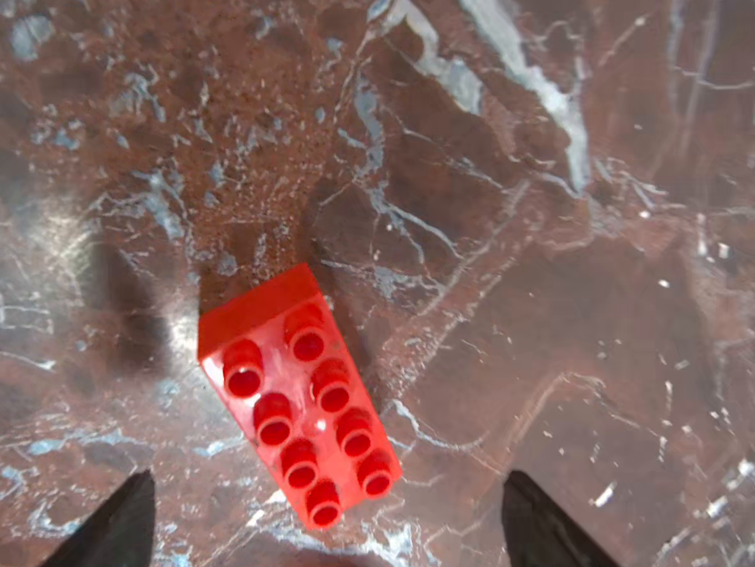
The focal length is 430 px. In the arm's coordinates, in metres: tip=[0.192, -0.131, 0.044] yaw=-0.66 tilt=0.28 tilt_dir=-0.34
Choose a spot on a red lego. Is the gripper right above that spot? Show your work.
Red lego: at (274, 354)
Where the gripper would land: (304, 442)
Offset right in the picture ≈ -0.006 m
Offset up in the picture ≈ 0.024 m
Picture right, in the arm's axes = (cos(yaw), sin(yaw)) = (cos(-0.66), sin(-0.66)) = (0.790, -0.613)
Picture up, in the arm's axes = (-sin(yaw), cos(yaw)) = (0.613, 0.790)
Move = offset right × picture right + offset up × picture up = -0.006 × (0.790, -0.613) + 0.024 × (0.613, 0.790) = (0.010, 0.023) m
Target = tip + move = (0.192, -0.131) + (0.010, 0.023) = (0.202, -0.108) m
Length of the move = √(0.010² + 0.023²) = 0.025 m
Lined up (within 0.02 m)? 0.025 ≥ 0.02, so no
